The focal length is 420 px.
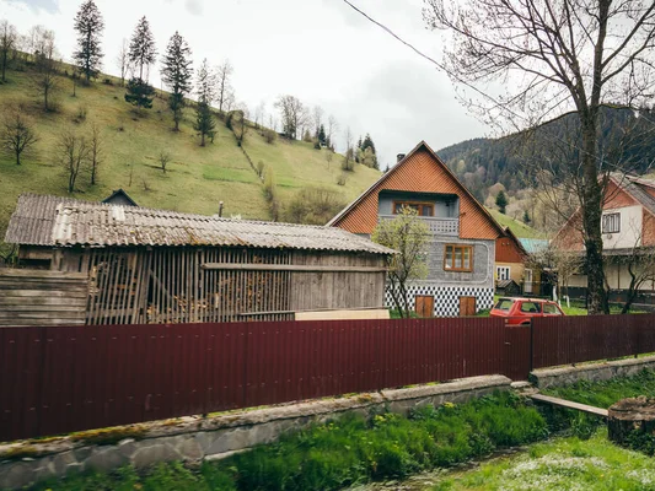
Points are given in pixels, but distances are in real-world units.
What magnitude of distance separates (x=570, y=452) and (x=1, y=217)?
1693 inches

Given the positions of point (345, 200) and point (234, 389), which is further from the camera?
point (345, 200)

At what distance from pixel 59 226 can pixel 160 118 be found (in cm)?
7397

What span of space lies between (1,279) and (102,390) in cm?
621

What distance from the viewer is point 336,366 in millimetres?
7600

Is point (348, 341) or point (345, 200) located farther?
point (345, 200)

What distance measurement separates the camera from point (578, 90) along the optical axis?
13590 millimetres

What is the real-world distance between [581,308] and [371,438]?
28051 millimetres

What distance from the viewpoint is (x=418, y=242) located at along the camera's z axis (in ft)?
67.0

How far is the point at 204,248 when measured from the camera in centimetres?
1202

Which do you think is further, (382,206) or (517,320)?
(382,206)

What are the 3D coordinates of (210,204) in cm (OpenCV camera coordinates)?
(-1458, -515, 5349)

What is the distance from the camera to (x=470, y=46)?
13.2 meters

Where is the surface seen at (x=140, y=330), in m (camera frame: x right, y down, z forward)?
(-2.56, 1.17, 5.89)

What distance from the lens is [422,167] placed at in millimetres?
25132

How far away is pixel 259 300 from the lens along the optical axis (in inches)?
507

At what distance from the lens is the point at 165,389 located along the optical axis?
600cm

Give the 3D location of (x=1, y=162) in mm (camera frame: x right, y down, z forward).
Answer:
(-36441, -9288, 48411)

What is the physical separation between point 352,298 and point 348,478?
28.8 ft

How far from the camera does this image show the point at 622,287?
29.7 m

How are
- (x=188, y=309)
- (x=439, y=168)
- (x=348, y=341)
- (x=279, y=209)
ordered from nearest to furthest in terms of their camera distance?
1. (x=348, y=341)
2. (x=188, y=309)
3. (x=439, y=168)
4. (x=279, y=209)

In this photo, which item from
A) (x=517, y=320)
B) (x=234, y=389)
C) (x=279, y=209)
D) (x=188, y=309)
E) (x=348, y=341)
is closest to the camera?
(x=234, y=389)

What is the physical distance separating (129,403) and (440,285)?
21.1 metres
